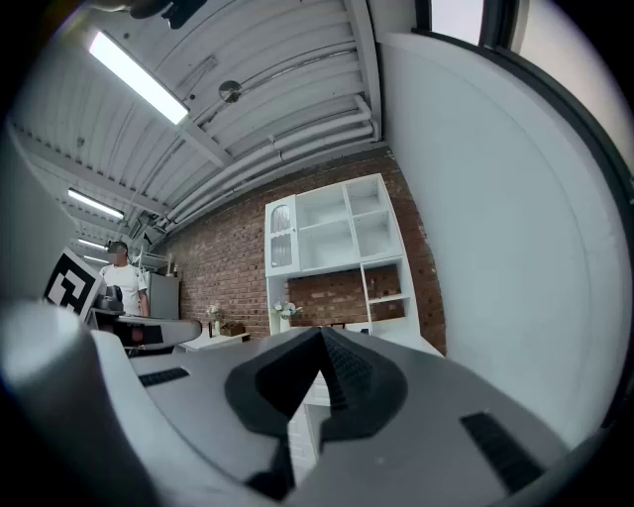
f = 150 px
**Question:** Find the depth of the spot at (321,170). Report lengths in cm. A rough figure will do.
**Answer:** 157 centimetres, roughly.

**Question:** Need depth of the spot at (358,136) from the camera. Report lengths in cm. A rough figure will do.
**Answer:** I'd say 123 centimetres.

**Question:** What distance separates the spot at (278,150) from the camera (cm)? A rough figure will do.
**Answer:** The depth is 140 centimetres.

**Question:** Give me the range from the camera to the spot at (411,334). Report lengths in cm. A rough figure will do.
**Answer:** 82 centimetres.

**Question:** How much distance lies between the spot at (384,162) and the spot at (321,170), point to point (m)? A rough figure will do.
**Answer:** Roughly 0.70 metres in a straight line.

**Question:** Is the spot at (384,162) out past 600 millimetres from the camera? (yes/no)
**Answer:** Yes

